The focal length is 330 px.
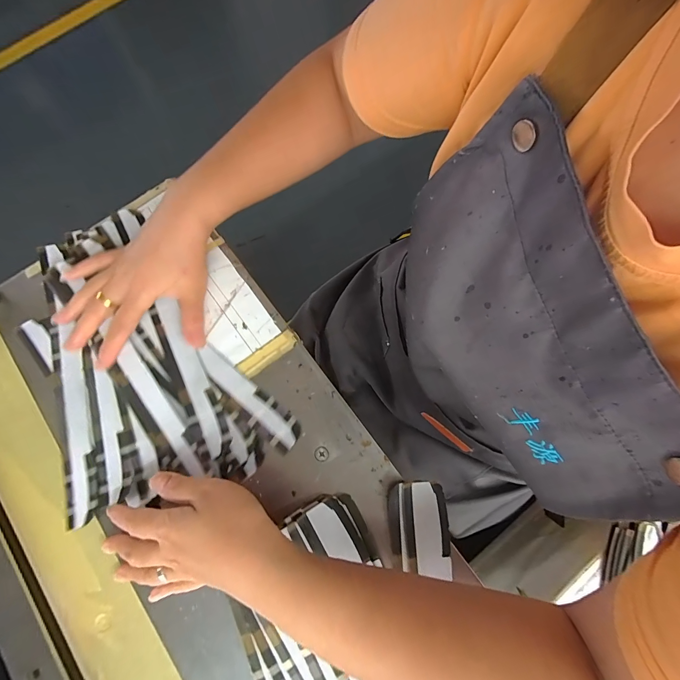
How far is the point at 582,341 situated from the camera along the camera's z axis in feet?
0.541

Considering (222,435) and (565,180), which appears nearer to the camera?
(565,180)

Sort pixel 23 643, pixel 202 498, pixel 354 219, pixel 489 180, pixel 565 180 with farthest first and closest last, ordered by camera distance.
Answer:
pixel 354 219, pixel 23 643, pixel 202 498, pixel 489 180, pixel 565 180

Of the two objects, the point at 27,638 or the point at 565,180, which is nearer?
the point at 565,180

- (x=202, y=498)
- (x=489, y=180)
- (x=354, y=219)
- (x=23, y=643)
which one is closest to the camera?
(x=489, y=180)

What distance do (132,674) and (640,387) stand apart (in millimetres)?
389

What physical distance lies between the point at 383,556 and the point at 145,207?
1.302 ft

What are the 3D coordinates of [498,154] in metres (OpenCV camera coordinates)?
(0.089, -0.104, 0.186)

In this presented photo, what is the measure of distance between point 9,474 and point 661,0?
498mm

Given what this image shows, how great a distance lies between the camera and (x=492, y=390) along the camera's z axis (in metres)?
0.215

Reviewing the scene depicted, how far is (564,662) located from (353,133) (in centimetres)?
43.1

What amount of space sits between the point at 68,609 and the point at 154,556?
0.108 meters

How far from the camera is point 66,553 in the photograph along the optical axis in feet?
0.887

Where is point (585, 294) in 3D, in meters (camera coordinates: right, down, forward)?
(0.114, -0.021, 0.155)

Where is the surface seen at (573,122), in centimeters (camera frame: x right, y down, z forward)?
(11.1, -10.3, 15.7)

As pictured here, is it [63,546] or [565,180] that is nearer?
[565,180]

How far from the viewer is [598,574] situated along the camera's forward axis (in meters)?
0.365

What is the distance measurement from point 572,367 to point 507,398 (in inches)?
1.75

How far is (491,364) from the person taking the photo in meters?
0.213

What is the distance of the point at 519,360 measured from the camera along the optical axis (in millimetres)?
199

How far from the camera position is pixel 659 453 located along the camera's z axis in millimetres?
160

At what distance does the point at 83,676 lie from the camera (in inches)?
9.84

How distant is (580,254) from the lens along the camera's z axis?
15.1 centimetres
